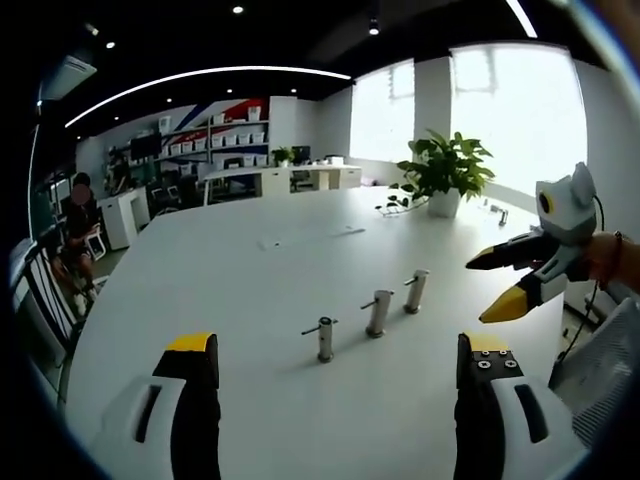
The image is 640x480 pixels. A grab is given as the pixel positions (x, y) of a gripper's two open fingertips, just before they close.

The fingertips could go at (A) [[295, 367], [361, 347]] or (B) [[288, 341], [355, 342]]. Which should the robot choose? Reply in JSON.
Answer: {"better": "B", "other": "misses"}

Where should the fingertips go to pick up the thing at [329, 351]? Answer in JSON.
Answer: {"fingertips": [[289, 350], [351, 333]]}

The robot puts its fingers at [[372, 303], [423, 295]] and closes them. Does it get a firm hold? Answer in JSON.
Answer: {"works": false, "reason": "finger_hits_object"}

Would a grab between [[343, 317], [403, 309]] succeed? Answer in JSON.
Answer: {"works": true}

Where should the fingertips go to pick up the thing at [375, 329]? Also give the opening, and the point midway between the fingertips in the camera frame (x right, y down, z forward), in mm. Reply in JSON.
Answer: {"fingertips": [[371, 297], [388, 330]], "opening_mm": 63, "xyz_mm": [57, 85, 246]}

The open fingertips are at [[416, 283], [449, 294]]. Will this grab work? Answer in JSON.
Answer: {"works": false, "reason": "slips"}

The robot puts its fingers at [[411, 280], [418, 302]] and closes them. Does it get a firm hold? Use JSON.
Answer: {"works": true}

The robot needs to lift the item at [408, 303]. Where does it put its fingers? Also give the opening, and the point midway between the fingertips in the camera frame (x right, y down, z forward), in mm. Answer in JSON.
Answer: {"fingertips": [[397, 287], [430, 294]], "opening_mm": 52, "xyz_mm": [118, 69, 287]}

